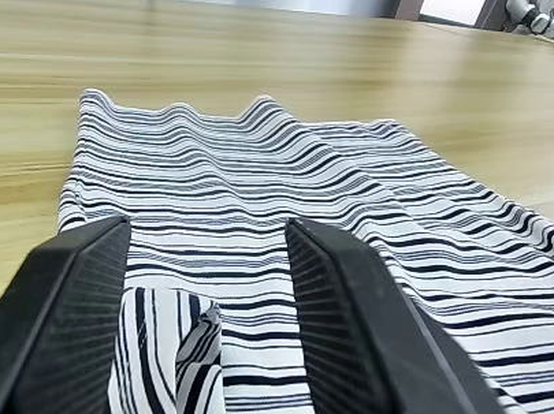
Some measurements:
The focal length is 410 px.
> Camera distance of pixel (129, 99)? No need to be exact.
33 cm
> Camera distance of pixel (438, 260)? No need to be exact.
23 cm
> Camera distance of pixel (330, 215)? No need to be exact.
26 cm
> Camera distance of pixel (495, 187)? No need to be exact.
35 cm
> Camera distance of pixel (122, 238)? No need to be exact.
9 cm
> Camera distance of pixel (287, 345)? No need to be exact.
16 cm
